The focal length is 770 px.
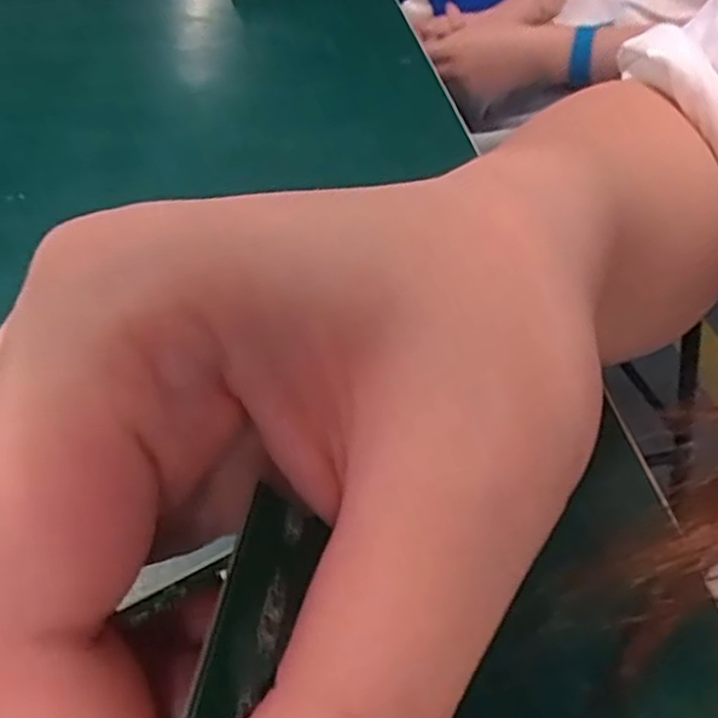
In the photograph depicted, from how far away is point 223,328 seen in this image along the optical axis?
0.08 m

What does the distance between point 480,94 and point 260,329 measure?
0.73m

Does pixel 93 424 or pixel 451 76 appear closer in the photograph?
pixel 93 424

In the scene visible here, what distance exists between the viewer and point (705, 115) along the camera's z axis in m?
0.25

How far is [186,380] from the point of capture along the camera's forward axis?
0.08 meters

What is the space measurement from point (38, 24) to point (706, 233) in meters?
0.40

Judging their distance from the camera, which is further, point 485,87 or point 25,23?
point 485,87

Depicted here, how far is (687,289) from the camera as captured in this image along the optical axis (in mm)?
265

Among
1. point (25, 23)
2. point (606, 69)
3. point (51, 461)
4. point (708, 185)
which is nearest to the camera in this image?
point (51, 461)

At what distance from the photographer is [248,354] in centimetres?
8.3

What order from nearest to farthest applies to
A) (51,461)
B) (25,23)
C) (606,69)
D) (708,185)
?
(51,461)
(708,185)
(25,23)
(606,69)

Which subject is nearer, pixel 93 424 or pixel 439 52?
pixel 93 424

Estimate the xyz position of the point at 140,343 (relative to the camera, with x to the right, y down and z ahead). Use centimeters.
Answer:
(-2.2, -0.2, 7.9)

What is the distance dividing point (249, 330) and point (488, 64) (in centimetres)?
73.2

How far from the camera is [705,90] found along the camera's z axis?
24.8 cm

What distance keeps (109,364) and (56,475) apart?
0.01 m

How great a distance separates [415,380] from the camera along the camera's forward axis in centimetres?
8.8

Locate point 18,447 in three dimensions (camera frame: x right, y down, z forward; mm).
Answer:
(-33, 9, 75)

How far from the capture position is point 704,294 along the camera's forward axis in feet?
0.87

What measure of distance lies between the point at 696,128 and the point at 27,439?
247mm

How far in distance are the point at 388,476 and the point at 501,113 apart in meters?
0.75

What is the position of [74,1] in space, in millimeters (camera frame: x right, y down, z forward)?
(-189, -237, 506)

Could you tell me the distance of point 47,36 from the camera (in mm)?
437
